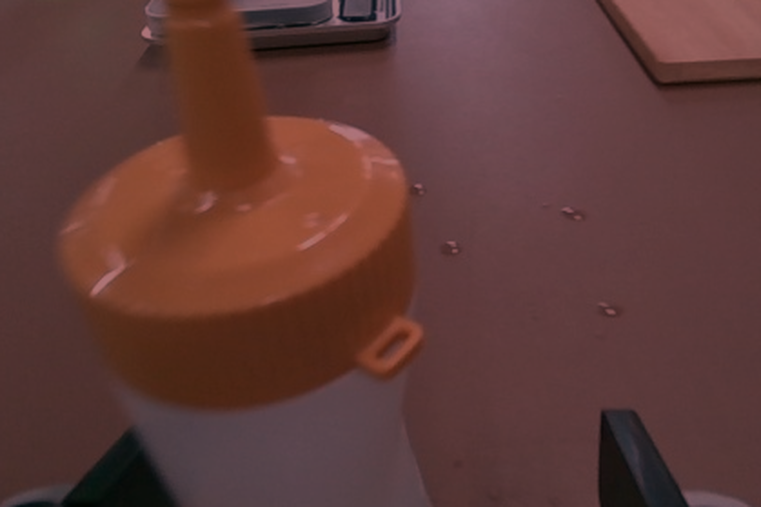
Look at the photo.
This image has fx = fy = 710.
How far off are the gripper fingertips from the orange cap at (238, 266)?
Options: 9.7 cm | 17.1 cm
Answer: 9.7 cm
